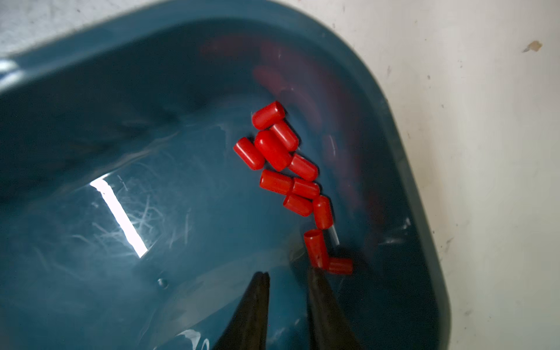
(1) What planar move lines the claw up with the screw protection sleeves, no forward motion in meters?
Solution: Left: 0.003 meters; up: 0.048 meters.
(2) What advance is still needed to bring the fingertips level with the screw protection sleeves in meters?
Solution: About 0.043 meters.
